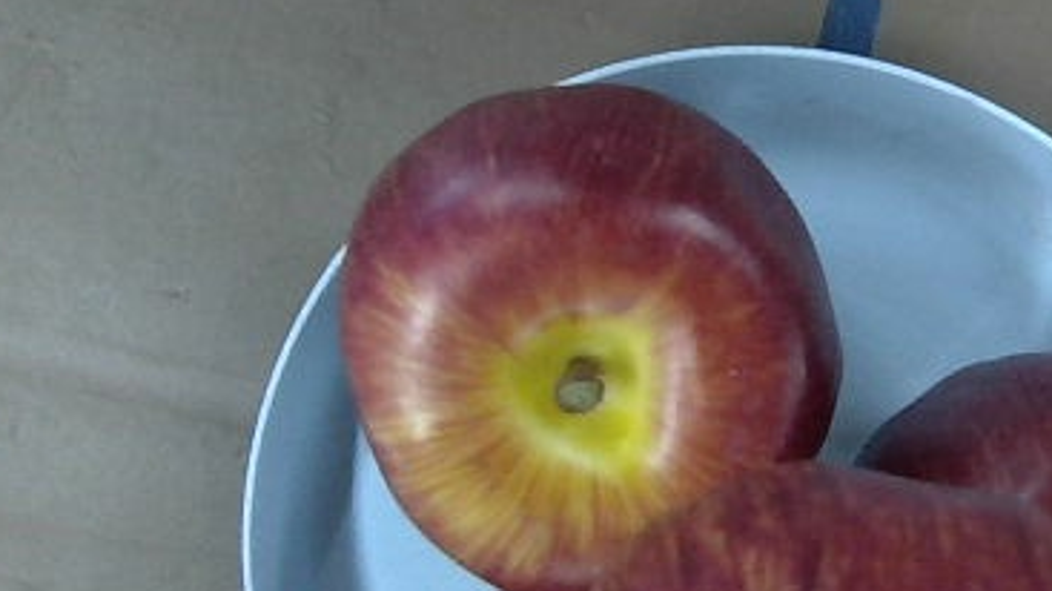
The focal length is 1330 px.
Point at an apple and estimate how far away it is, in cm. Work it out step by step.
Position in the image: (591, 325)
Edges: (371, 446), (782, 190)
Span in the image = √((782 - 371)² + (446 - 190)²) = 484 px
Actual span ≈ 7.0 cm
Depth = focal length × actual span / span in the image = 1330 × 7.0 / 484 = 19.2 cm
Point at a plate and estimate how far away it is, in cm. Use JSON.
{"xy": [973, 242], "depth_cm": 24.5}
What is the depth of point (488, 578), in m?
0.192
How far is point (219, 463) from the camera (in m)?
0.260
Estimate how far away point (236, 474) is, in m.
0.260
